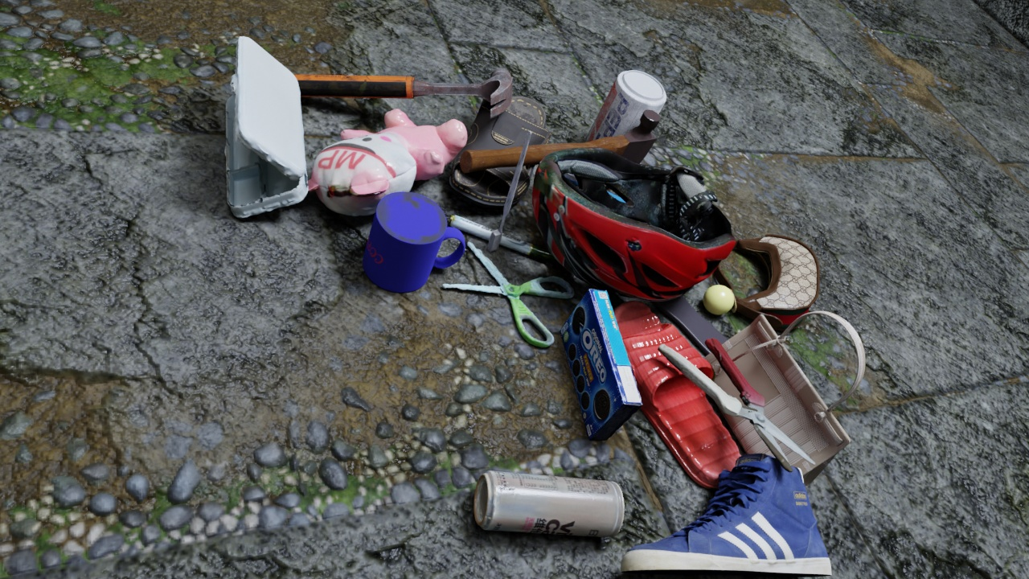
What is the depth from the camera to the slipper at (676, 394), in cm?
85.4
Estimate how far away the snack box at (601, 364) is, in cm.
81.7
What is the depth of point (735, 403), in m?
0.794
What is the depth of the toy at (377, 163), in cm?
90.1
